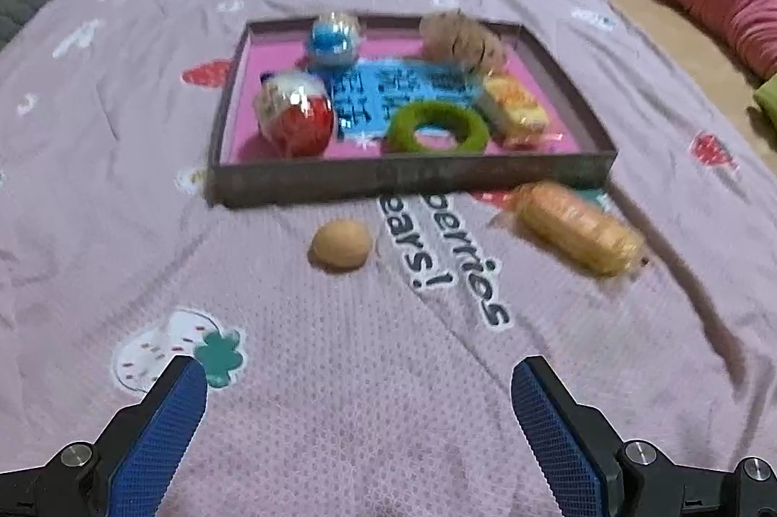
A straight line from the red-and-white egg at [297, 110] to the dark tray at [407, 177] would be 0.087m long.
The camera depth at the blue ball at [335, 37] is 0.373m.
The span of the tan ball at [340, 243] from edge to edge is 0.038m.
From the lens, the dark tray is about 0.303m away.
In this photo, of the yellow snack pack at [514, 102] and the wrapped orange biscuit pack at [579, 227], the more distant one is the yellow snack pack.
